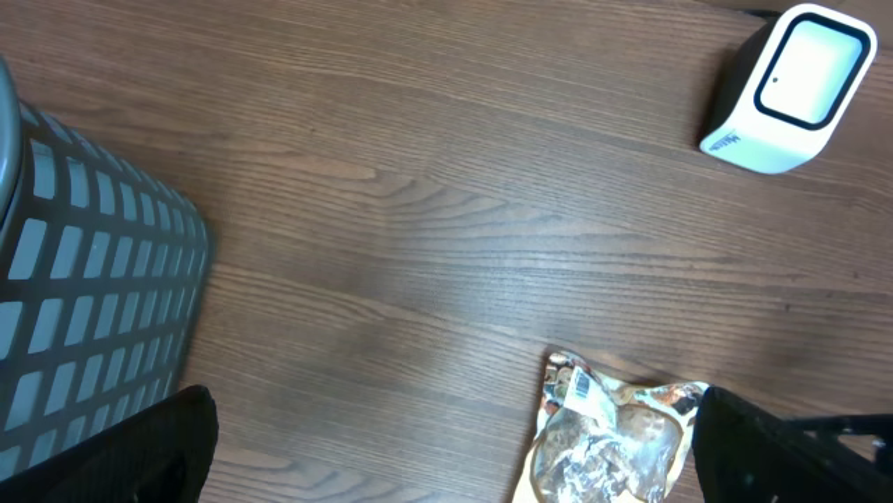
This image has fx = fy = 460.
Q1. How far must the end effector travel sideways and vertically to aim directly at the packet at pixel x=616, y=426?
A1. Move the gripper 16.1 centimetres to the right and 27.0 centimetres down.

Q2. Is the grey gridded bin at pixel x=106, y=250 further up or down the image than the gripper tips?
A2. The grey gridded bin at pixel x=106, y=250 is further up in the image.

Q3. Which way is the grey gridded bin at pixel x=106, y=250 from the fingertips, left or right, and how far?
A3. That's 18.7 centimetres to the left.

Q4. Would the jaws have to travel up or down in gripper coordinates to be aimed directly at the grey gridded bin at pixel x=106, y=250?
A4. In the gripper's frame, the vertical direction toward the grey gridded bin at pixel x=106, y=250 is down.

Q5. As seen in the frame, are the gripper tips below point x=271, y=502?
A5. No.

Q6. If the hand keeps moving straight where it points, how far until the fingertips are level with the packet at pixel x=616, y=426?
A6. Roughly 24.7 centimetres ahead of the tips.

